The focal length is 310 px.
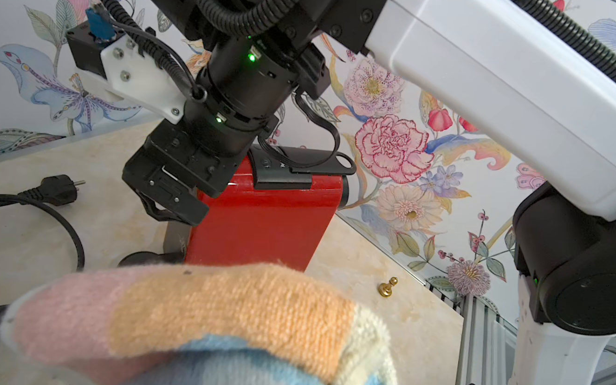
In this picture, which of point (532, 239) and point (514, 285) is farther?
point (514, 285)

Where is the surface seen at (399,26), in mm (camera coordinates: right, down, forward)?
(47, -79, 163)

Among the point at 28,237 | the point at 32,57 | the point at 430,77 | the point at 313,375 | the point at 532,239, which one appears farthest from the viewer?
the point at 32,57

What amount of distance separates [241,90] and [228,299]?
16.4 centimetres

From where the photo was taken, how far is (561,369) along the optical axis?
0.854ft

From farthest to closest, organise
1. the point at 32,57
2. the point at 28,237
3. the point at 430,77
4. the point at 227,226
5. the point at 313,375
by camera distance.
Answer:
the point at 32,57
the point at 28,237
the point at 227,226
the point at 430,77
the point at 313,375

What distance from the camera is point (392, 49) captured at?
6.64 inches

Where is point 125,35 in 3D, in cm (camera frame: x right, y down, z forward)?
(-13.1, -10.5, 24.1)

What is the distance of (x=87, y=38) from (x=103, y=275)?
21.9 cm

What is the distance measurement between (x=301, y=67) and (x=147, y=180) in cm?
14.4

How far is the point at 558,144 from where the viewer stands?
0.557 feet

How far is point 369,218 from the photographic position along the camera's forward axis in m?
0.723

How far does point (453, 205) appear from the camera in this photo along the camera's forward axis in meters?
0.619

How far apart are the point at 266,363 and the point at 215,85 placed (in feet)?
0.622

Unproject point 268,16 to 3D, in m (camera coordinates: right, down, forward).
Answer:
(-0.019, -0.083, 0.166)

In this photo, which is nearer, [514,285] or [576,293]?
[576,293]

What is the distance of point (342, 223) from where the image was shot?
0.653 metres

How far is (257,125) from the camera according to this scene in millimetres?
240

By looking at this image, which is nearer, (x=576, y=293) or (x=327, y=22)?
(x=327, y=22)

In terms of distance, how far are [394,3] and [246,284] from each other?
148 mm

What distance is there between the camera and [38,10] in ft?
1.388

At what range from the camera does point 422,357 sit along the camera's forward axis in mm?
495
